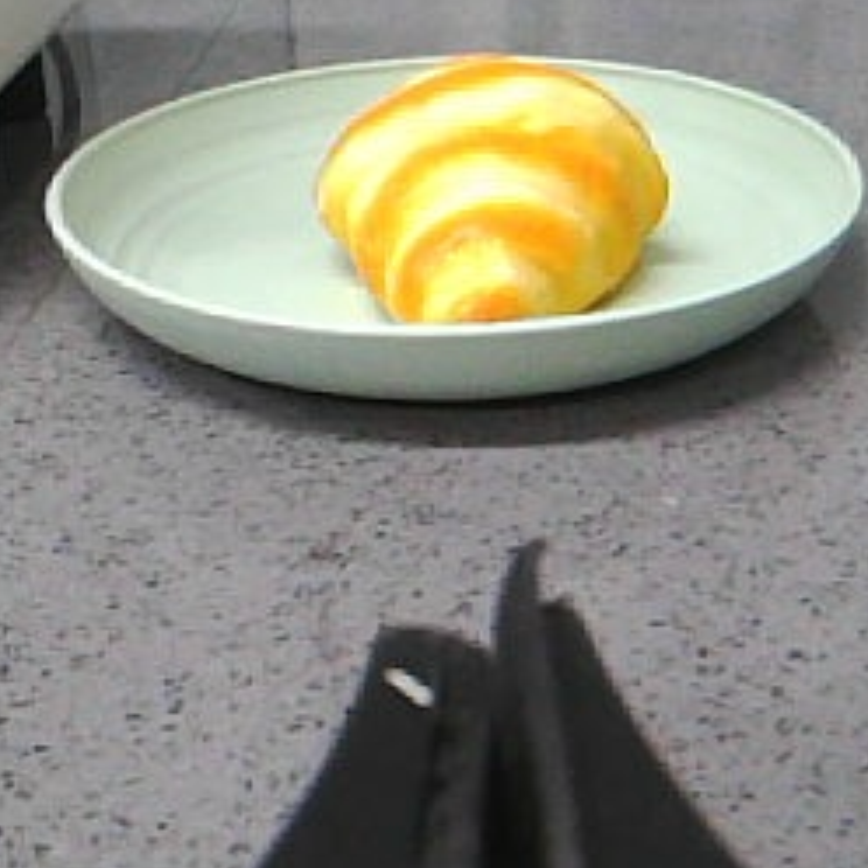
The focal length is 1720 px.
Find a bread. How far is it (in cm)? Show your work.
Location: (498, 190)
Edges: (367, 282), (624, 111)
Size in the image = √((624 − 367)² + (282 − 111)²) = 309 px
True size ≈ 7.3 cm
Distance = focal length × true size / size in the image = 1720 × 7.3 / 309 = 40.6 cm
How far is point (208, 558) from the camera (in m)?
0.314
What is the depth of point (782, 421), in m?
0.356
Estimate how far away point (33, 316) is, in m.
0.415
